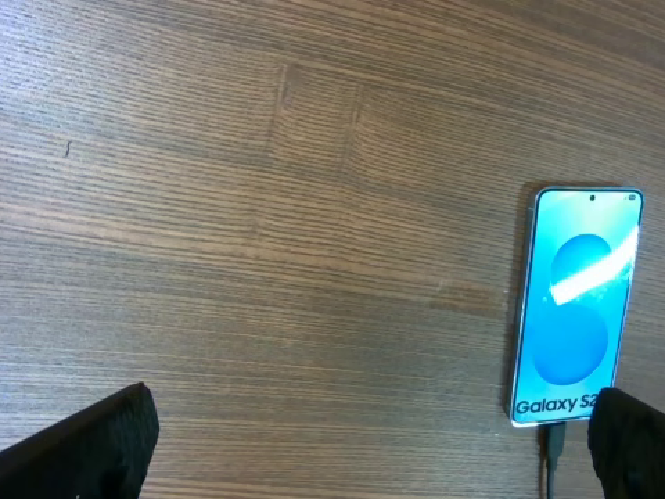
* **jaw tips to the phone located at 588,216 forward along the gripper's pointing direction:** 163mm
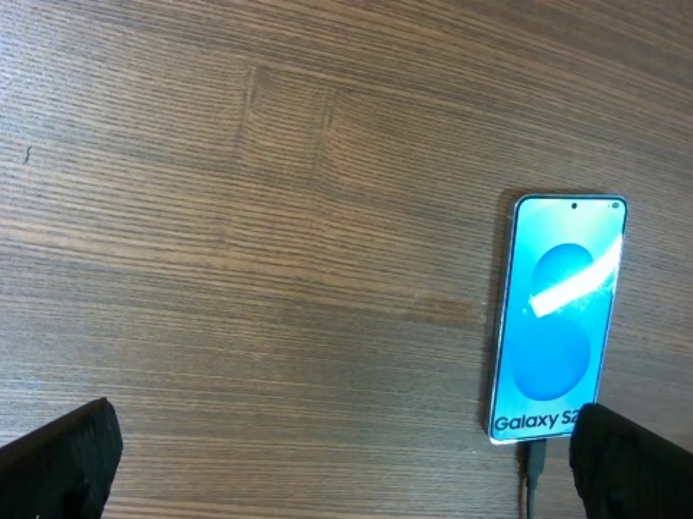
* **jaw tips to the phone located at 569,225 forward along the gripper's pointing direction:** 163mm
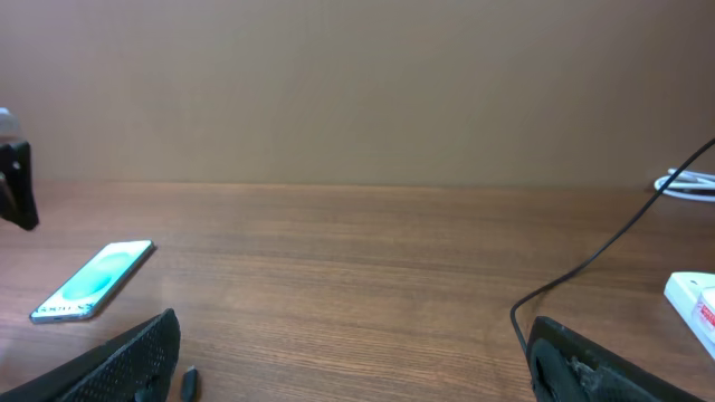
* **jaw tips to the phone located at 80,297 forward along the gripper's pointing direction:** 244mm
